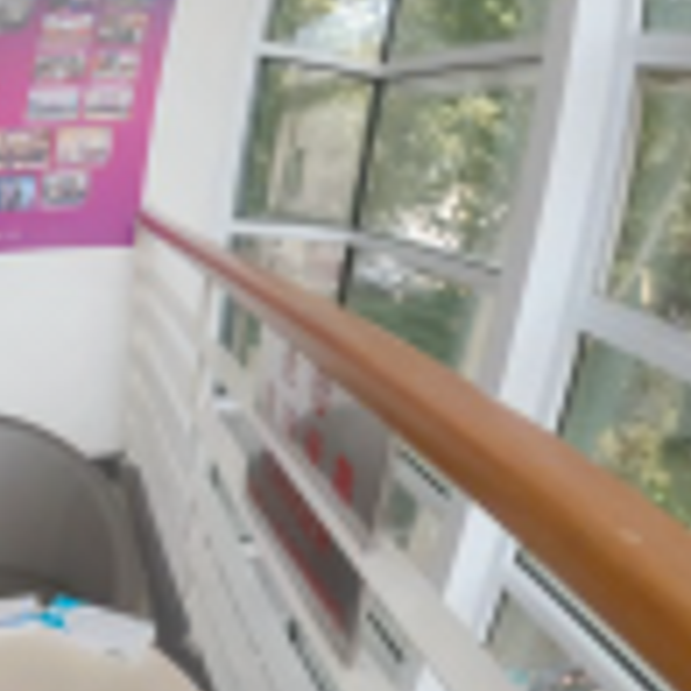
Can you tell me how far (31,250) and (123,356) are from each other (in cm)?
60.2

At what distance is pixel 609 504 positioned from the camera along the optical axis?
318 mm

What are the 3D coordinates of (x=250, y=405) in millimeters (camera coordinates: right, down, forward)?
(-144, 88, 933)

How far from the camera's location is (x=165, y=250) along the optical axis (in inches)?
95.14

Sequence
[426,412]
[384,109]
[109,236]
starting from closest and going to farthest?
[426,412] → [109,236] → [384,109]

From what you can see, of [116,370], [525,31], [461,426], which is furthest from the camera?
[116,370]

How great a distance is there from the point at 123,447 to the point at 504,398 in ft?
5.600

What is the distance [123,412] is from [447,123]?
1765mm

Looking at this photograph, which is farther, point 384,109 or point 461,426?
point 384,109

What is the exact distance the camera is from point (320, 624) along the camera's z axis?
69.2 cm

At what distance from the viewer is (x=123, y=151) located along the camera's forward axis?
7.271ft

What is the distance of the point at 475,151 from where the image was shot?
2.139 meters

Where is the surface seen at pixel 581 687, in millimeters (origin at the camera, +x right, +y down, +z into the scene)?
(704, 960, 1505)

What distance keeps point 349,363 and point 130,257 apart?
6.609 ft

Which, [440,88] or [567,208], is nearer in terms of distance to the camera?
[567,208]

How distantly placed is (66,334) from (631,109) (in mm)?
2132

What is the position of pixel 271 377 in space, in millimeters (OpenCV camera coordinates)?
(-101, 41, 847)

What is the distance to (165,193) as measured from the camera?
7.689 feet

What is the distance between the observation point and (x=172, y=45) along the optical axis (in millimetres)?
2152

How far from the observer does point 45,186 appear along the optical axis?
2126 millimetres

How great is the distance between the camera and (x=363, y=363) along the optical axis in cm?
54.7

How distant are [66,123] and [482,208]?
155.9 centimetres

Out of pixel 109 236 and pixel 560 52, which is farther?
pixel 109 236
